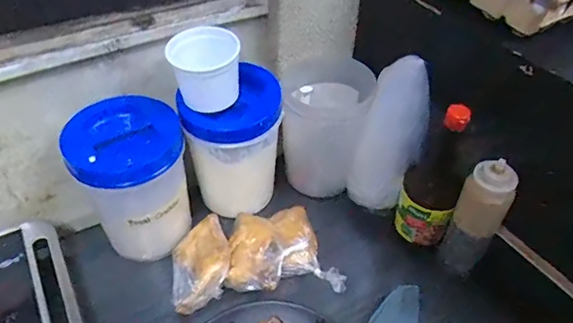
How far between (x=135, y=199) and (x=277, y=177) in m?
0.271

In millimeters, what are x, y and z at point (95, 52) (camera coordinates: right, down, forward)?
(-273, -156, 636)

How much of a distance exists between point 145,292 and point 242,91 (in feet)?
1.230

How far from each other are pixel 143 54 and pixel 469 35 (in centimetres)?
47.7

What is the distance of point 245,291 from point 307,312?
0.101 m

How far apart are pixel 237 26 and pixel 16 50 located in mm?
325

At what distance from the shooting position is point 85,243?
78.6 cm

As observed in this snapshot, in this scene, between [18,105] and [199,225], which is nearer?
[18,105]

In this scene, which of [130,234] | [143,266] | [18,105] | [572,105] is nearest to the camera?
[572,105]

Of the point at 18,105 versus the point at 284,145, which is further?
the point at 284,145

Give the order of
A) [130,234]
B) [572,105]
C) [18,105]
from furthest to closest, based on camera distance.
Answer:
[130,234], [18,105], [572,105]

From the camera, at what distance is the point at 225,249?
0.726 metres

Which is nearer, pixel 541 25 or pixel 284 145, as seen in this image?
pixel 541 25

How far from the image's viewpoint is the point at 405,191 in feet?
2.315

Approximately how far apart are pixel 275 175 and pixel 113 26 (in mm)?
381

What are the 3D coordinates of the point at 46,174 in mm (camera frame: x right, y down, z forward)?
(-387, 21, 718)

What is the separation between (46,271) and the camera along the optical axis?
68.0 centimetres

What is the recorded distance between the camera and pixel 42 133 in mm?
675

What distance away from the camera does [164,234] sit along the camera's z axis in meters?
0.731

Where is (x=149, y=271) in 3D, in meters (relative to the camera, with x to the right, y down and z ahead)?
(-0.239, 0.193, 0.780)

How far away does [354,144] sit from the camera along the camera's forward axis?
746 millimetres

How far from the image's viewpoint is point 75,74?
0.651m

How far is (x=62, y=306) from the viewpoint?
64.2 cm
